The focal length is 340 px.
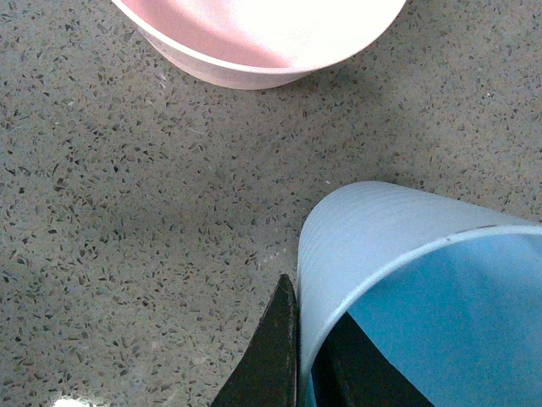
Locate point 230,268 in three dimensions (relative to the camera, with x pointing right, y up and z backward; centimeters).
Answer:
(-1.7, -2.6, -14.2)

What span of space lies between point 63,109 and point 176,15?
5.9 cm

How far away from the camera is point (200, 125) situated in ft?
0.467

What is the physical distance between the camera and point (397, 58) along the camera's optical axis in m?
0.166

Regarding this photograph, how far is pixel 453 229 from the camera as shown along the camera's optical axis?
0.205ft

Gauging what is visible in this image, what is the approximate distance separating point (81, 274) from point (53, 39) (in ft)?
0.304

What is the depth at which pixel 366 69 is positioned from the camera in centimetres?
16.1

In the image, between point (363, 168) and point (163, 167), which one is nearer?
point (163, 167)

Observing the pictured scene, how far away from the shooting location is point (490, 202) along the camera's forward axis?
17.4 cm

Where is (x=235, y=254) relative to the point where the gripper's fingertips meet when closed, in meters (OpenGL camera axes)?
(-0.023, 0.003, -0.042)

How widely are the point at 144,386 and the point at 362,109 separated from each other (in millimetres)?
152

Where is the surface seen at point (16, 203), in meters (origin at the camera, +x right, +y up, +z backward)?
(-0.095, 0.002, -0.125)

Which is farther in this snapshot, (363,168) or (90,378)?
(363,168)

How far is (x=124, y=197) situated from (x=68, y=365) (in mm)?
67

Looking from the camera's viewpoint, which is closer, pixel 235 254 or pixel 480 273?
pixel 480 273

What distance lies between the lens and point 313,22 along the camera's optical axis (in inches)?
5.82

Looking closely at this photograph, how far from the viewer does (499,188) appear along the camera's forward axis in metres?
0.176

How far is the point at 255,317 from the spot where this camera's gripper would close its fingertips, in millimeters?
51

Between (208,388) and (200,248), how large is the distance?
2.25 inches

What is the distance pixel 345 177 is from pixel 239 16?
85 mm

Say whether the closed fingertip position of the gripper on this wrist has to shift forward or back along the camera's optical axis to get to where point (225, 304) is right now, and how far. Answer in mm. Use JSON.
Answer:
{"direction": "forward", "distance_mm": 40}

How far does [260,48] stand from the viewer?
14.7 cm

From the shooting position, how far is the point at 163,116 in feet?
0.456

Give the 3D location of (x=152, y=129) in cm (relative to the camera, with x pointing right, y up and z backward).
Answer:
(-4.9, 3.2, -13.8)

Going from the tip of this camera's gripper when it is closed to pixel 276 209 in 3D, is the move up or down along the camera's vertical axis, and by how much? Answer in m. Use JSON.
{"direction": "up", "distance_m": 0.022}
